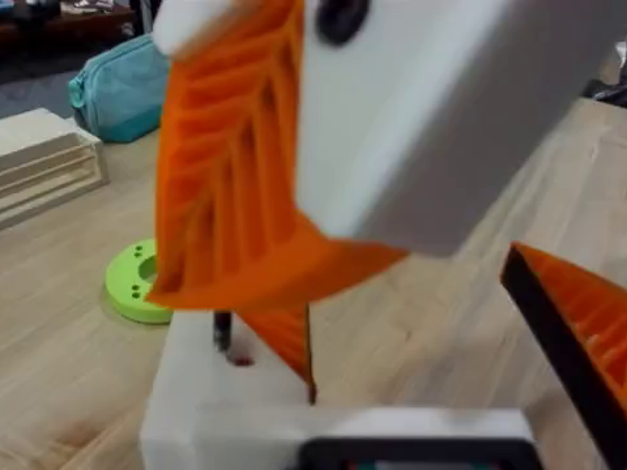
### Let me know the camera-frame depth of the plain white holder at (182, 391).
around 0.143 m

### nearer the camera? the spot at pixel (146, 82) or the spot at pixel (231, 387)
the spot at pixel (231, 387)

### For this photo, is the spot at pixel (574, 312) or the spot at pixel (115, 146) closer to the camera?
the spot at pixel (574, 312)

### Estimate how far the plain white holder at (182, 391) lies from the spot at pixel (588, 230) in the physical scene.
around 0.509 m

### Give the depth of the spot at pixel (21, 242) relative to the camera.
around 0.424 m

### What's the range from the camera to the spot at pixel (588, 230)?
around 0.523 m

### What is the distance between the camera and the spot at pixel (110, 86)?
around 0.560 m

